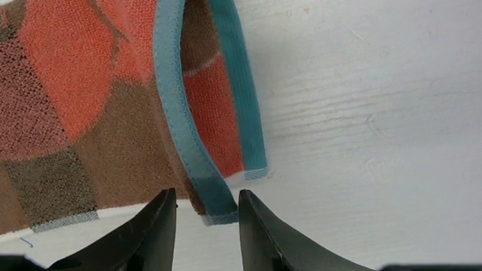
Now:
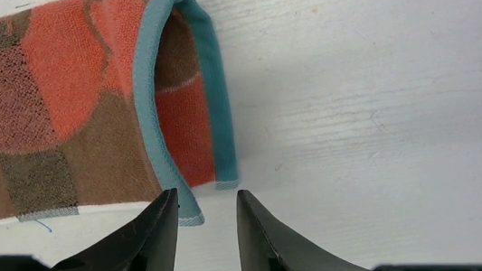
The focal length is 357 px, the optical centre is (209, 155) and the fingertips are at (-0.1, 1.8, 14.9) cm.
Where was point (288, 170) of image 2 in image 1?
[280, 177]
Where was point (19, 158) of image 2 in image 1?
[28, 164]
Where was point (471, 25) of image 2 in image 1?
[470, 24]
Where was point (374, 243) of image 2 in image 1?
[371, 249]
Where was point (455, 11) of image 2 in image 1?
[453, 9]
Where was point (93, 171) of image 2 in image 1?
[111, 170]
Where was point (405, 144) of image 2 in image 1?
[402, 148]
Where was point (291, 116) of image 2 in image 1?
[283, 121]
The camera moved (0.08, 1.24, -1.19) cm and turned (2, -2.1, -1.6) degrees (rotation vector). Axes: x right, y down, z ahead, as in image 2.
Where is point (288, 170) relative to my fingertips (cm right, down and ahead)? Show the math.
Match in image 1: (280, 177)
Lens distortion: small
With the camera's turn undone = (280, 177) rotated by (-2, 2.1, 1.6) degrees = (293, 192)
Disparity in y = 192 - 170 = 22 px
Pixels from centre = 192 - 155 = 37 px
Depth = (focal length * move down - pixels from centre * move ahead) / disparity = (357 * 1.24 - 37 * (-1.19)) / 22 = (442.68 - (-44.03)) / 22 = 486.71 / 22 = 22.1 cm
Right of the camera = (x - centre x) * depth / focal length = (288 - 209) * 22.1 / 357 = 4.9 cm
Down from the camera = (y - centre y) * depth / focal length = (170 - 155) * 22.1 / 357 = 0.9 cm
From the fingertips = (right, down, depth) - fingertips = (4.9, 0.9, 22.1) - (-0.1, 1.8, 14.9) = (5.0, -0.9, 7.2) cm
Between the fingers? no
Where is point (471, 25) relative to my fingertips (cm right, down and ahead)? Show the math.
Match in image 1: (470, 24)
Lens distortion: small
With the camera's turn undone = (470, 24) rotated by (-2, 2.1, 1.6) degrees = (491, 42)
Disparity in x = 491 - 471 = 20 px
Pixels from centre = 491 - 209 = 282 px
Depth = (focal length * move right - pixels from centre * move ahead) / disparity = (357 * 0.08 - 282 * (-1.19)) / 20 = (28.56 - (-335.58)) / 20 = 364.14 / 20 = 18.2 cm
Right of the camera ~ 13.6 cm
Down from the camera ~ -6.7 cm
From the fingertips = (right, down, depth) - fingertips = (13.6, -6.7, 18.2) - (-0.1, 1.8, 14.9) = (13.7, -8.5, 3.3) cm
Between the fingers? no
